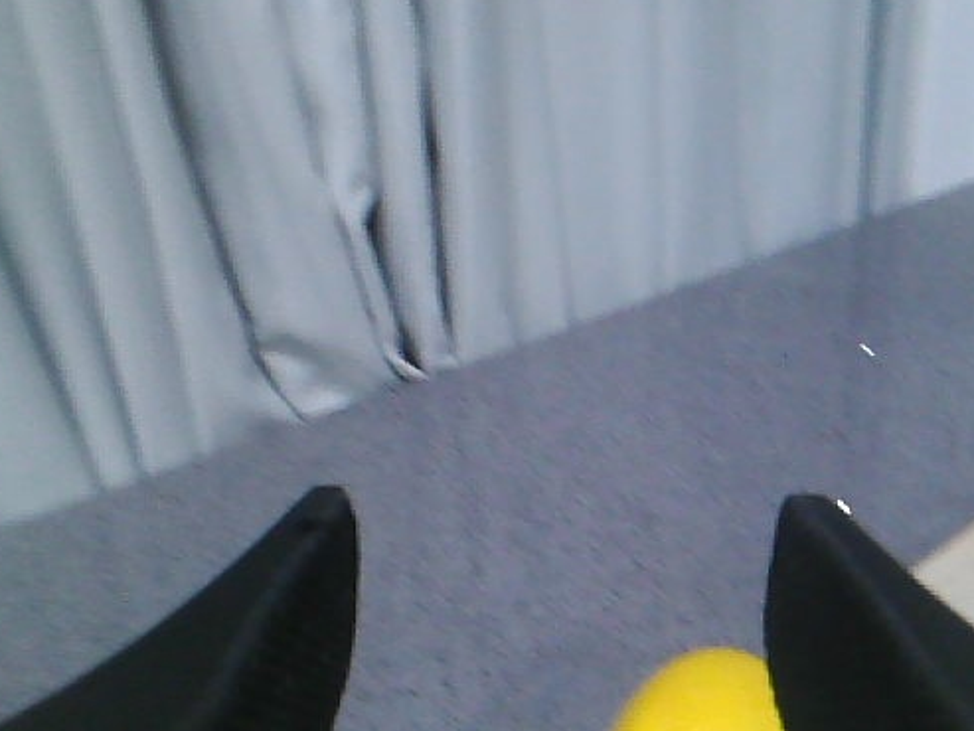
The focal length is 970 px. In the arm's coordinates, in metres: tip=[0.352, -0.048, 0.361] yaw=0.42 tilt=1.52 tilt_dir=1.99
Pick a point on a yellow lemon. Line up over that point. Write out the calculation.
Yellow lemon: pixel (700, 730)
Where the gripper would land: below the image
Offset right in the image ~ 0.035 m
Offset up in the image ~ 0.128 m
Image right, in the arm's axes = (cos(yaw), sin(yaw)) = (cos(0.42), sin(0.42)) = (0.913, 0.408)
Image up, in the arm's axes = (-sin(yaw), cos(yaw)) = (-0.408, 0.913)
Move = offset right * image right + offset up * image up = 0.035 * (0.913, 0.408) + 0.128 * (-0.408, 0.913) = (-0.020, 0.131) m
New position = tip + move = (0.352, -0.048) + (-0.020, 0.131) = (0.332, 0.083) m
Length of the move = sqrt((-0.020)**2 + 0.131**2) = 0.133 m
Lined up before moving (within 0.02 m)? 0.133 >= 0.02, so no
